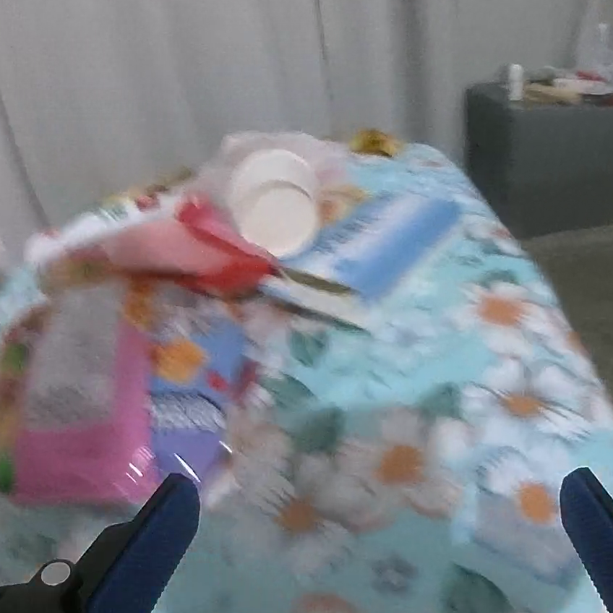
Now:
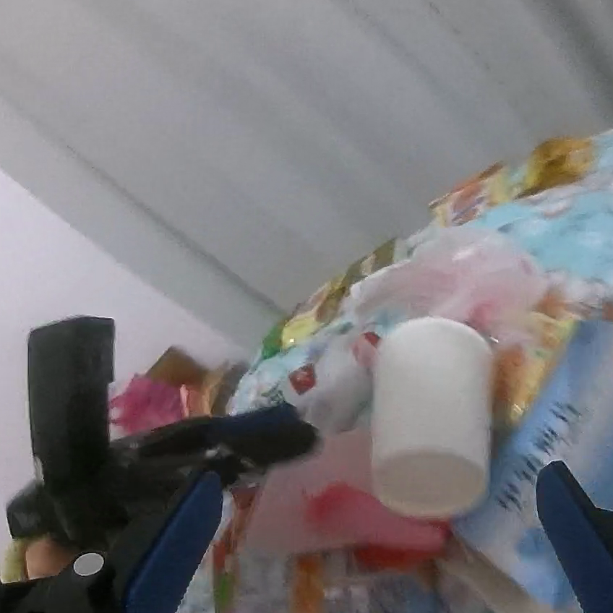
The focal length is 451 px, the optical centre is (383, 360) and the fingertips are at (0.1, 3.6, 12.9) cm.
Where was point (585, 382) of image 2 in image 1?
[381, 210]
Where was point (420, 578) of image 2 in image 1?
[231, 317]
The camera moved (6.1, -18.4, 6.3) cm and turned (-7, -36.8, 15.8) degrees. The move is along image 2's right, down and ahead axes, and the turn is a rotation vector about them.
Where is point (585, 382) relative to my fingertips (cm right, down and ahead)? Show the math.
In image 1: (381, 210)
Lens distortion: large, but it has little effect on this depth
Corrected for the turn = (381, 210) rotated by (7, 36.8, -15.8) degrees = (654, 66)
Parallax in y = 66 - 382 = -316 px
Pixels from centre = 66 - 360 = -294 px
Depth = (focal length · move down - pixels from centre · move ahead) / parallax = (451 · (-18.4) - (-294) · 6.3) / (-316) = (-8298.4 - (-1852.2)) / (-316) = -6446.2 / (-316) = 20.4 cm
Right of the camera ≈ 9.9 cm
Down from the camera ≈ 1.1 cm
Offset = (right, down, depth) - fingertips = (9.9, 1.1, 20.4) - (0.1, 3.6, 12.9) = (9.8, -2.5, 7.5) cm
Is that point where the fingertips would close? no
